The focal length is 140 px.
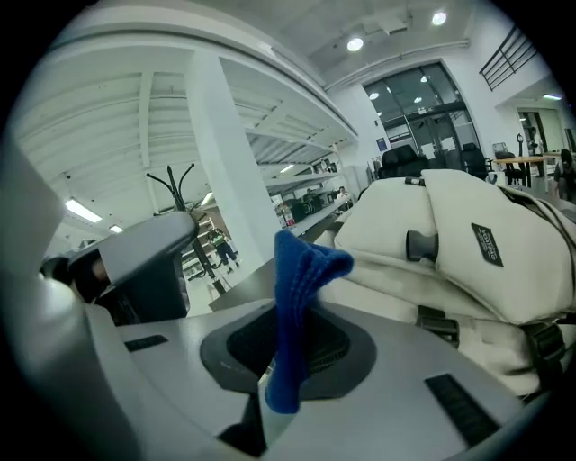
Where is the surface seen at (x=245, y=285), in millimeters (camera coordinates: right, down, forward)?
(-147, 173, 403)

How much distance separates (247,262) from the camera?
31.37 inches

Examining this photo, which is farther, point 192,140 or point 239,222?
point 192,140

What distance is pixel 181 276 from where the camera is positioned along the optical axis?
0.350 ft

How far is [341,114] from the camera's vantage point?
8.665 feet

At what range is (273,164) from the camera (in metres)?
1.80

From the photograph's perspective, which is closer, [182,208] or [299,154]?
[182,208]

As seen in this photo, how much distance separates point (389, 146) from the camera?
12.075 ft

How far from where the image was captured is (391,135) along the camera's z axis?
367.0 cm

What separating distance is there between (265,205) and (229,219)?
0.719ft

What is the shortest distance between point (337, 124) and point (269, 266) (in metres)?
3.56

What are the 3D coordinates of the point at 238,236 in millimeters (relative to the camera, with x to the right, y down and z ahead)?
(-304, 28, 742)

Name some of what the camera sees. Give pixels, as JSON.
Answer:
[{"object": "cloth", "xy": [283, 352]}]

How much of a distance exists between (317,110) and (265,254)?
2.61 metres

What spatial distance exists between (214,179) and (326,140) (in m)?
4.65

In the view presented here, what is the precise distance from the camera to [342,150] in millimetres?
4814

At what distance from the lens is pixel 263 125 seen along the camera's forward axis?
2.11 metres

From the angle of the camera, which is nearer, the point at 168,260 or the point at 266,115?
the point at 168,260
